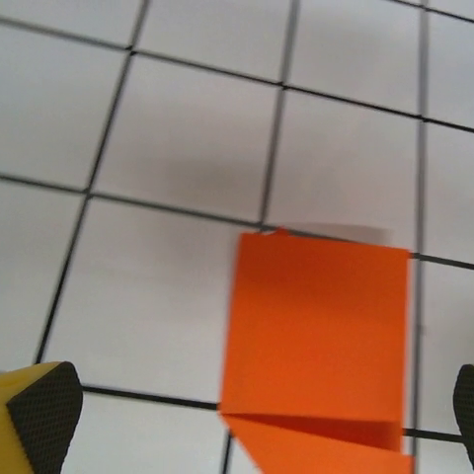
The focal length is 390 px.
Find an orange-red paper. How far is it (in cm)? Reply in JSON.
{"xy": [313, 402], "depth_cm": 20.2}
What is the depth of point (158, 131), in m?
0.235
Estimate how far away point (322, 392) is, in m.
0.203
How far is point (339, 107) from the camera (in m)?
0.261
